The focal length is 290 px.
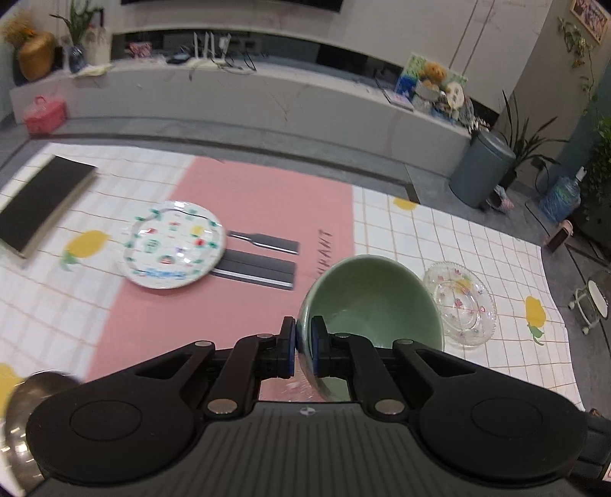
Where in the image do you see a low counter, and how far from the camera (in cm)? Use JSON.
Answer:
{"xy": [267, 99], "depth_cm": 126.5}

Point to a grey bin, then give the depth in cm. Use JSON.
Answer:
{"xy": [481, 174], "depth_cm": 125.9}

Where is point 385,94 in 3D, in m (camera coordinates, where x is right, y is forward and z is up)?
(0.442, 1.350, 0.887)

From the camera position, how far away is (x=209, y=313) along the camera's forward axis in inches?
12.24

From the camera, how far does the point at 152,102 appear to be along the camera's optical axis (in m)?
1.23

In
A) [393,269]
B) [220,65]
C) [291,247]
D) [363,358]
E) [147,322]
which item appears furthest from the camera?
[220,65]

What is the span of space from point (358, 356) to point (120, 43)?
6.759 feet

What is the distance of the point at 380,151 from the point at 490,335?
130.1cm

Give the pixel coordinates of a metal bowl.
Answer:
[34,401]

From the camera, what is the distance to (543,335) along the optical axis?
1.313 ft

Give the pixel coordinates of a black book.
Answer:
(42, 203)

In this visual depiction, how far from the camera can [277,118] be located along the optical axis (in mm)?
1344

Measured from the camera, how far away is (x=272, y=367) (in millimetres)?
96

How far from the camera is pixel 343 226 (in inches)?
17.62

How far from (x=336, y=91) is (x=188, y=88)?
753 mm

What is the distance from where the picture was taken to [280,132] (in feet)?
4.61

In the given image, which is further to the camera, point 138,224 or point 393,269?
point 138,224

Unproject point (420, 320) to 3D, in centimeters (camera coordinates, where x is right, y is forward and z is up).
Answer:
(7.6, 17.6, -4.3)

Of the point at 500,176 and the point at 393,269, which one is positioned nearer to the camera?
the point at 393,269

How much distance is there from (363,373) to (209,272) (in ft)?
0.99

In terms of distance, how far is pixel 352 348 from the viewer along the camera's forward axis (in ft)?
0.32

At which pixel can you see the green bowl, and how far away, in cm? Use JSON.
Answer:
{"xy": [372, 302], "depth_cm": 19.2}

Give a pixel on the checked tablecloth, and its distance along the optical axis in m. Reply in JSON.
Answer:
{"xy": [439, 237], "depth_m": 0.493}
